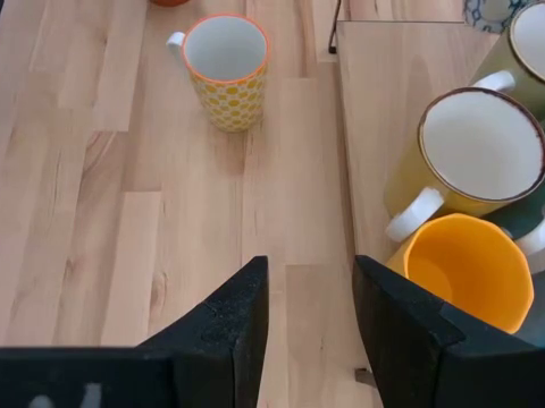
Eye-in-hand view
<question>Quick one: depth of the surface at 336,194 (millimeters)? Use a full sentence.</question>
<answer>The surface at 336,194 has a depth from the camera of 421 millimeters.</answer>
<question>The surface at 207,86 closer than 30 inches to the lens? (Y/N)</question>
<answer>Y</answer>
